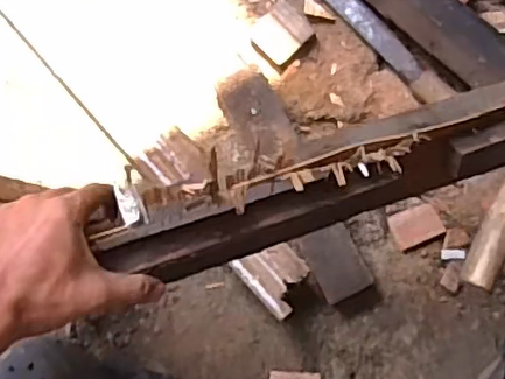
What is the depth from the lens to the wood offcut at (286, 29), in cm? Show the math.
Opposite edges: (300, 13), (261, 54)
Physical size across the line of sight ≈ 6.8 cm
Apparent size = √((300 - 261)² + (54 - 13)²) = 57 px
Focal length ≈ 690 px
Depth = focal length · physical size / apparent size = 690 · 6.8 / 57 = 82.3 cm
